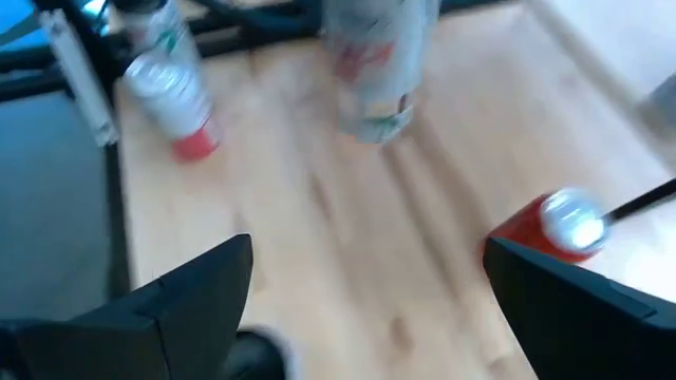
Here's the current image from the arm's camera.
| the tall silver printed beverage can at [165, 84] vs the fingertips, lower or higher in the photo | higher |
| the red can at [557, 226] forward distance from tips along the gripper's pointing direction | 15.7 cm |
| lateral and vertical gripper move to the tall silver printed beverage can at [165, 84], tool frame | 18.6 cm to the left and 3.5 cm up |
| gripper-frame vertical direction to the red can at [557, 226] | down |
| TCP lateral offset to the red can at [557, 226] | 16.5 cm to the right |
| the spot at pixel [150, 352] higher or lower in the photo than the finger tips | lower |
